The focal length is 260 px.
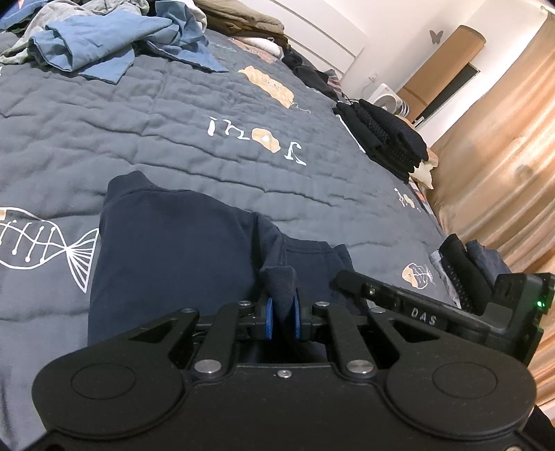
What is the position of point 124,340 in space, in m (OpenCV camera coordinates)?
(-0.049, 0.034, 0.063)

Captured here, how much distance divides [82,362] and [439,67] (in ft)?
7.41

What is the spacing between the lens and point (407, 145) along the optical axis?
778 millimetres

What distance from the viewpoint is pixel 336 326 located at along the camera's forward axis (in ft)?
0.27

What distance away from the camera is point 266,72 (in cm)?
80.3

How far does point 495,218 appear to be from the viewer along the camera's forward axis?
1.14 m

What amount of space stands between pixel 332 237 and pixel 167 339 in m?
0.31

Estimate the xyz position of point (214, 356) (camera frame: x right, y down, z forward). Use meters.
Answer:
(-0.020, 0.035, 0.064)

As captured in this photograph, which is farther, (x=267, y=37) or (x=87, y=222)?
(x=267, y=37)

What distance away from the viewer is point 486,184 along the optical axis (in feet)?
3.91

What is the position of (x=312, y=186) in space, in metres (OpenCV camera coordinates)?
(0.045, -0.071, 0.420)

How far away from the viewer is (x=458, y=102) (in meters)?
1.41

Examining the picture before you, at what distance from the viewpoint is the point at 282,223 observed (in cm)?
31.6

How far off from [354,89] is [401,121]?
1.16 metres

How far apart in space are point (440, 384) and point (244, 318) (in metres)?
0.08

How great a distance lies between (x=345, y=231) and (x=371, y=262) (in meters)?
0.06

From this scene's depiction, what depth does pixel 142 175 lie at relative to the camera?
173 millimetres

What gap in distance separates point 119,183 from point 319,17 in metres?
1.71

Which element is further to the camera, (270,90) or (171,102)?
(270,90)

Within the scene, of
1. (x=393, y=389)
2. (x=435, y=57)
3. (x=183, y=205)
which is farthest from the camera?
(x=435, y=57)

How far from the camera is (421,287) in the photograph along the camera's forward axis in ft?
1.37

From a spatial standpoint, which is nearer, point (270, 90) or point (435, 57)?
point (270, 90)

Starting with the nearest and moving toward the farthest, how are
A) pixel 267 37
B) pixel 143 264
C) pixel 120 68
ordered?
pixel 143 264, pixel 120 68, pixel 267 37
